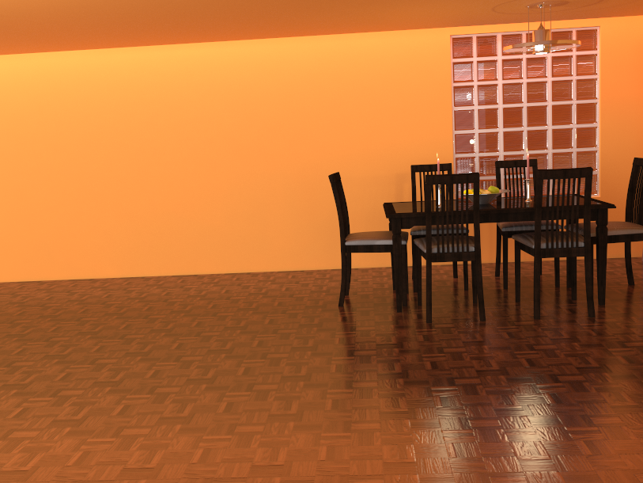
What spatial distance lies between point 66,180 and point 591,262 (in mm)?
3887

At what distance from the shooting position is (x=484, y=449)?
228cm

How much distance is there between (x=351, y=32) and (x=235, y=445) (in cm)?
317

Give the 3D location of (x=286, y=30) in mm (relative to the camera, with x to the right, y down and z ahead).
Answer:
(-224, -1358, 4497)

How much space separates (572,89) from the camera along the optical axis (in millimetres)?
5166

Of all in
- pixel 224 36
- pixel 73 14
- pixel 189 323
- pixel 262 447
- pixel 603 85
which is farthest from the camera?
pixel 603 85

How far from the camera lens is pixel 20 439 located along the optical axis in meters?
2.56

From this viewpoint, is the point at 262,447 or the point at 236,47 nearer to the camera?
the point at 262,447

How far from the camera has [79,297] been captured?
492 cm

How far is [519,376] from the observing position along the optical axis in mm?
2925

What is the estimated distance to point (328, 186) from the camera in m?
5.37

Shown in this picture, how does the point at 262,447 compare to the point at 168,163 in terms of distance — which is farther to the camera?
the point at 168,163

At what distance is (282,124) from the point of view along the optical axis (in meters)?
5.32

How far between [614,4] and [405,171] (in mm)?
1832

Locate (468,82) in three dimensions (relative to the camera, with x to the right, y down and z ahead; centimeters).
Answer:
(109, -118, 520)

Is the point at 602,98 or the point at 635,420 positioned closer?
the point at 635,420

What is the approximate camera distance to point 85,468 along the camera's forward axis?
7.55ft

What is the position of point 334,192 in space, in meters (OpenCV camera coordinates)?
(0.08, -0.30, 4.18)

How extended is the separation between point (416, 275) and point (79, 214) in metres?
2.74

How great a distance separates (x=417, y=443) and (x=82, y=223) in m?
3.95

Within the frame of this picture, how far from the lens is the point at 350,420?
2.57 m

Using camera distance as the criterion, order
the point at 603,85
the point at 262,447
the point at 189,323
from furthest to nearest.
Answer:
the point at 603,85 → the point at 189,323 → the point at 262,447

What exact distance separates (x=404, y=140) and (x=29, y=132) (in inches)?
114
